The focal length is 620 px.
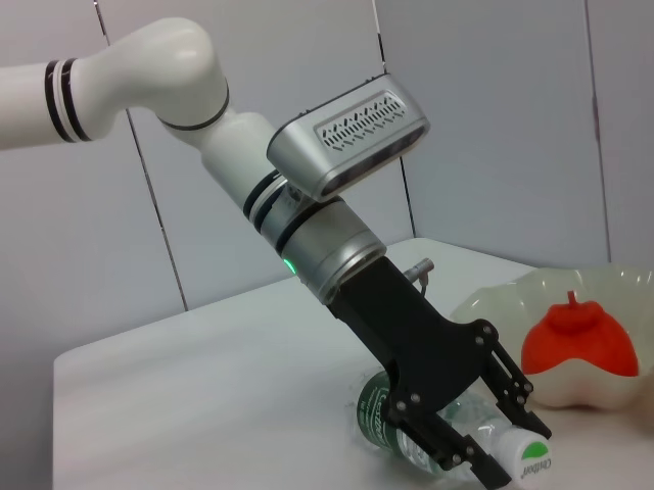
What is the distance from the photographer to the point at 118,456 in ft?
1.86

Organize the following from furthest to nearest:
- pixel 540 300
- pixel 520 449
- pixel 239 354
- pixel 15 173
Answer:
1. pixel 15 173
2. pixel 239 354
3. pixel 540 300
4. pixel 520 449

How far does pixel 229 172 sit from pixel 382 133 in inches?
5.05

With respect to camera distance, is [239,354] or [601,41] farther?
[239,354]

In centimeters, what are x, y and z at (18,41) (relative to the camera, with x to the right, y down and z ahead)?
(-39.7, -25.9, 78.7)

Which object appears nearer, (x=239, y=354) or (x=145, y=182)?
(x=239, y=354)

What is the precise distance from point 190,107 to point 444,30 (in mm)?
516

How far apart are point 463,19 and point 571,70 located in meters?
0.18

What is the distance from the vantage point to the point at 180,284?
933mm

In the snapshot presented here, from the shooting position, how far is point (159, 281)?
3.017 feet

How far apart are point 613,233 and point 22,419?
0.81 metres

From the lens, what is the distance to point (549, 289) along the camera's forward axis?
2.048 feet

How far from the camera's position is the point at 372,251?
38.2cm

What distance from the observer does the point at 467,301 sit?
1.984 ft

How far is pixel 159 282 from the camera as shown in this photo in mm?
920

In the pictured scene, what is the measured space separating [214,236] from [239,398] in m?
0.36

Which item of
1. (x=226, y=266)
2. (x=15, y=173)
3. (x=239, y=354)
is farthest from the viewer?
(x=226, y=266)

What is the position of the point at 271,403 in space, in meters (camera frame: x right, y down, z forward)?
(-0.061, 0.154, 0.606)

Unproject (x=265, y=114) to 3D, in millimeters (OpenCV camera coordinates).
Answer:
(-103, -197, 928)

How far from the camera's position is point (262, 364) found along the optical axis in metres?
0.70

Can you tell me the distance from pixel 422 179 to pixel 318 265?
641 mm

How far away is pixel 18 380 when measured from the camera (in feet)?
2.85
